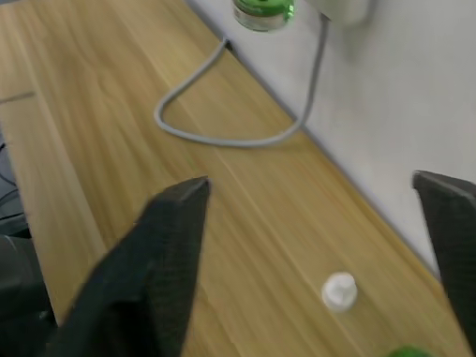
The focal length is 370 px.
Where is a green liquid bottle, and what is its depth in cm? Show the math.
Position in the image: (262, 11)
Edge pixels: (233, 4), (294, 10)
Apparent size = √((294 - 233)² + (10 - 4)²) = 61 px
Physical size ≈ 4.1 cm
Distance = focal length · physical size / apparent size = 370 · 4.1 / 61 = 24.9 cm
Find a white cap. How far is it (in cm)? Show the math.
Position in the image: (340, 290)
Edge pixels: (339, 273), (339, 311)
Apparent size = 311 - 273 = 38 px
Physical size ≈ 3.0 cm
Distance = focal length · physical size / apparent size = 370 · 3.0 / 38 = 29.2 cm
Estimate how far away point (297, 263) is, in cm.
32.2
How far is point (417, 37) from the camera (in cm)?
25.5
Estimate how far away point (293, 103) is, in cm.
45.0
